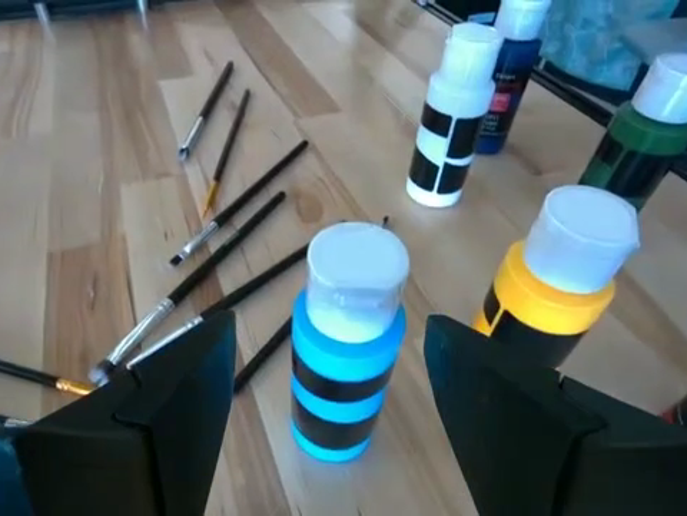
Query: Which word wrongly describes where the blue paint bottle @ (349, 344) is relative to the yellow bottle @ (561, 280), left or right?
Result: right
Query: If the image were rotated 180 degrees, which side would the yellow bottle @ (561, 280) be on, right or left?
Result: left
